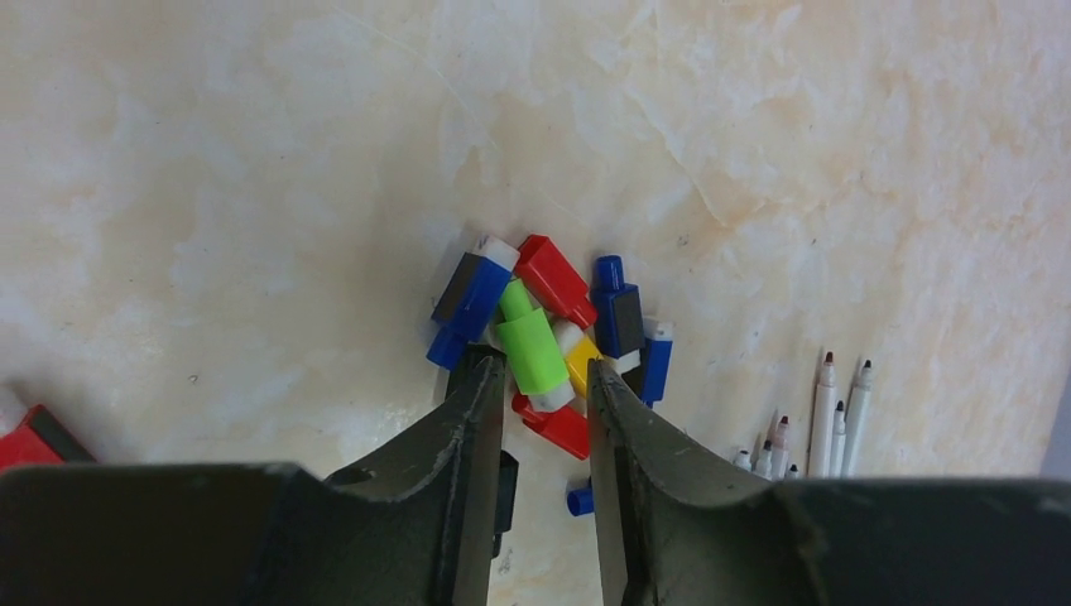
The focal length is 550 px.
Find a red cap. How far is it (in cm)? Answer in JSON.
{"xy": [544, 270], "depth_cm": 16.5}
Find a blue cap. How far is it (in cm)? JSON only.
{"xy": [608, 264], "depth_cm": 18.3}
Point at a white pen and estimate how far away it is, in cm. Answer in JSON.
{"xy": [864, 381], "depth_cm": 29.5}
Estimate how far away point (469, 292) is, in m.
0.152
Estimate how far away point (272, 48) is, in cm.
12.7
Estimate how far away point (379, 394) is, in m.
0.156
